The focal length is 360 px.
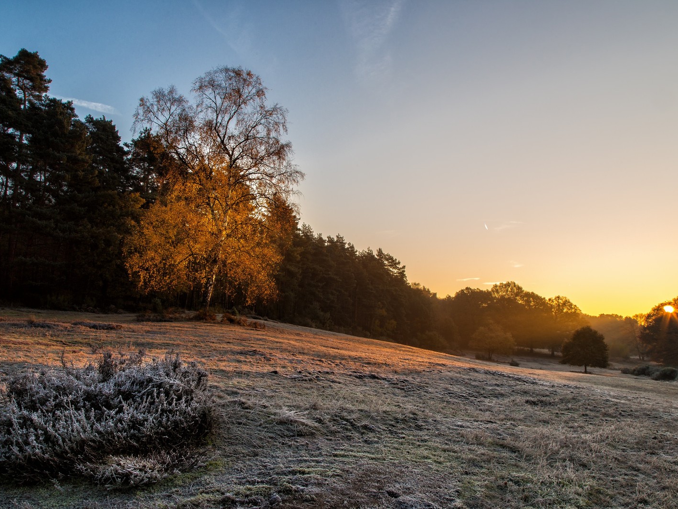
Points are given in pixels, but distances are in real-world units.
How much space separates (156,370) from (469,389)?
559 centimetres

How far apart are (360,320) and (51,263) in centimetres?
4331

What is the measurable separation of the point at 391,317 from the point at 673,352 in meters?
38.2

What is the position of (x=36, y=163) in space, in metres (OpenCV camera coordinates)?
(-20.21, -6.12, 25.01)

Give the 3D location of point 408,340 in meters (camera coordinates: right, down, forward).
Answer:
(11.99, 14.67, 61.43)

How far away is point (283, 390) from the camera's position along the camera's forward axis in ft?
18.4

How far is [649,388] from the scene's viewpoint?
35.8 ft

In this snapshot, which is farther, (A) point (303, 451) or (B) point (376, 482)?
(A) point (303, 451)

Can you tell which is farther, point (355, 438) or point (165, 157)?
point (165, 157)

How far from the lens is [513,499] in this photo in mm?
2844

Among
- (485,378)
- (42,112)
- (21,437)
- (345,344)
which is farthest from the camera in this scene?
(42,112)

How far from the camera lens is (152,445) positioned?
3.23 meters

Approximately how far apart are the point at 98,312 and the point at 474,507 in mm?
23304

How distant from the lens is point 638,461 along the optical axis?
12.1 ft

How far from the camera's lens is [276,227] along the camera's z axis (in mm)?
18647

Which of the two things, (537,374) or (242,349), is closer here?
(242,349)

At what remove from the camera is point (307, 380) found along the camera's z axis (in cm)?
650

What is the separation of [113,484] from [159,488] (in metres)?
0.33

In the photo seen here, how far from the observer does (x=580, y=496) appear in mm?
2909

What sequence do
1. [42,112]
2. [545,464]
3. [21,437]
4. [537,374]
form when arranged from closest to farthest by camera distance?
[21,437], [545,464], [537,374], [42,112]

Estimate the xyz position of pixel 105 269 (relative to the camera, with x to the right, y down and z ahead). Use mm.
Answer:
(-16700, 1051, 26582)

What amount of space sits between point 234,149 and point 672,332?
192ft

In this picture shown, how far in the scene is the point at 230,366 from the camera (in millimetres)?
6961
